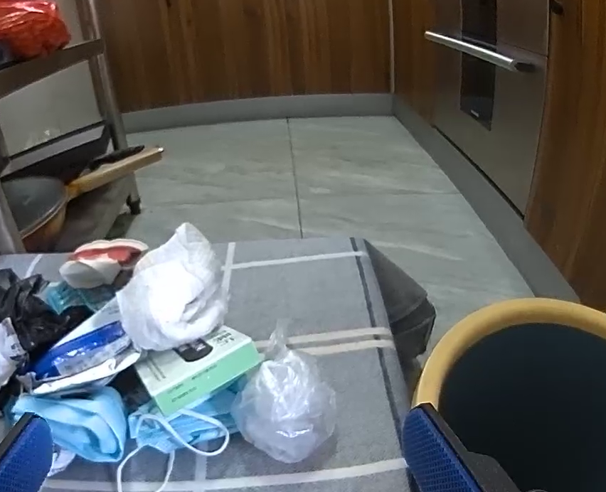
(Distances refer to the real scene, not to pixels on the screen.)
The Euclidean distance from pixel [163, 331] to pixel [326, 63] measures 157 cm.
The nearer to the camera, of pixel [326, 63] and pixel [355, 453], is pixel [355, 453].
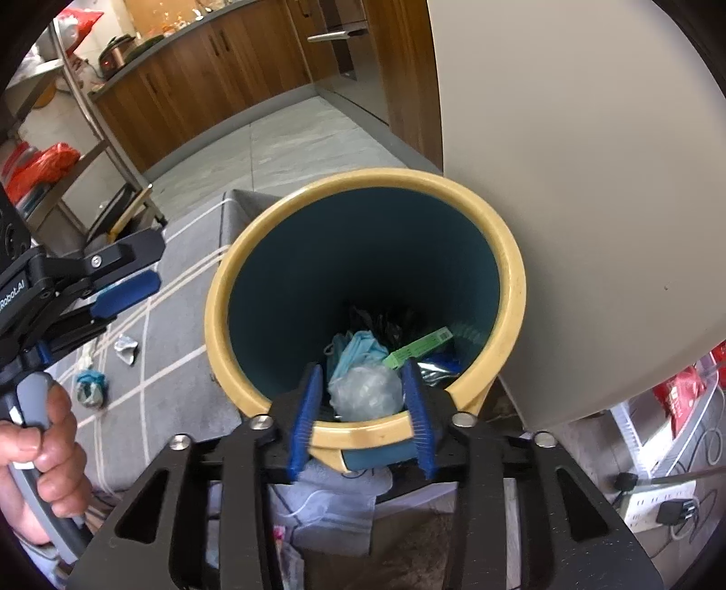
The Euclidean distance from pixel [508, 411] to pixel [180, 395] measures 41 cm.
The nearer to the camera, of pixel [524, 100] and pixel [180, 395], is pixel [524, 100].
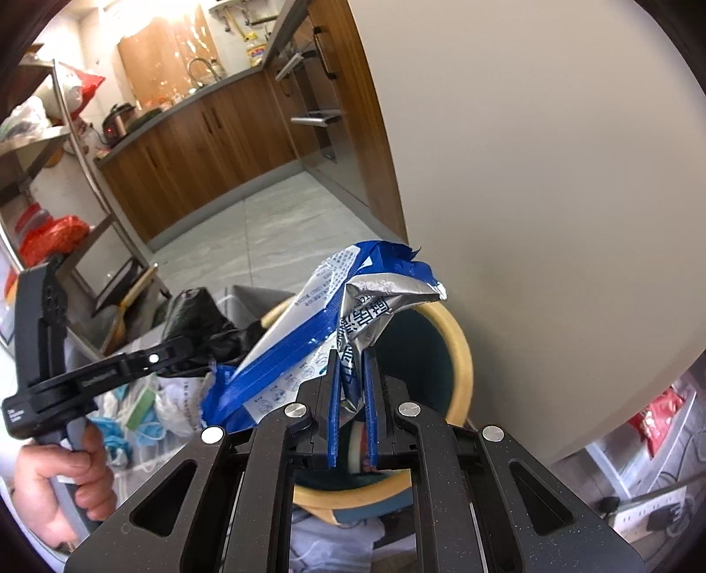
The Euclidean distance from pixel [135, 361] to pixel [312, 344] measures 13 cm.
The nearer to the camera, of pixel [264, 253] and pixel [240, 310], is pixel [240, 310].
